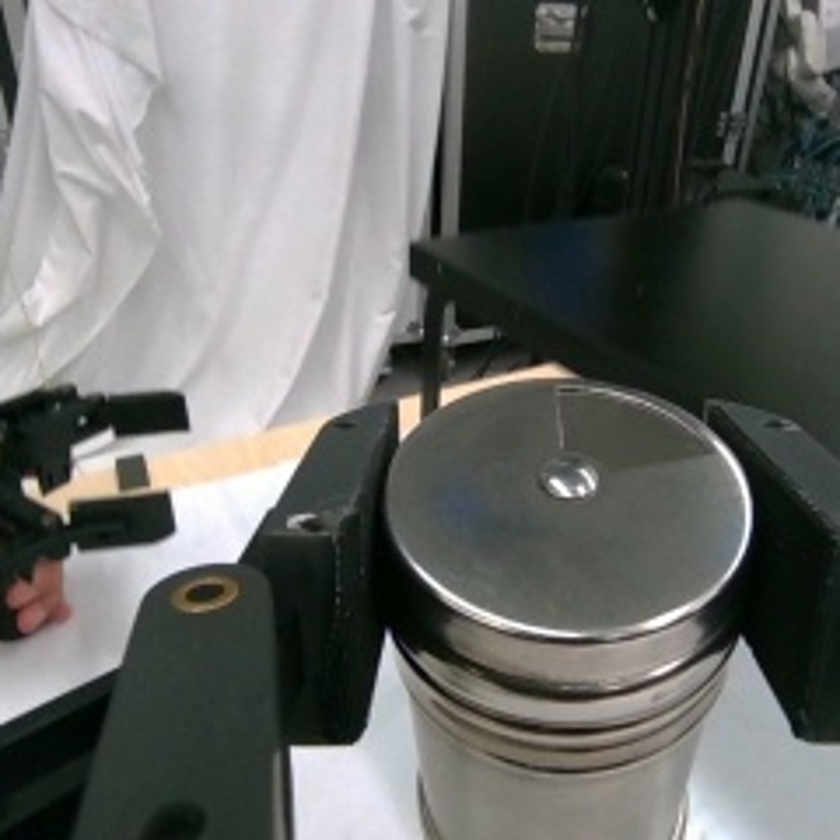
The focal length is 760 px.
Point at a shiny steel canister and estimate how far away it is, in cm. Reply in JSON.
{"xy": [568, 502], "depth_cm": 8.2}
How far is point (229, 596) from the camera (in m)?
0.066
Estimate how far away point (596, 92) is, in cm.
201.6
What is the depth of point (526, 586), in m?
0.073
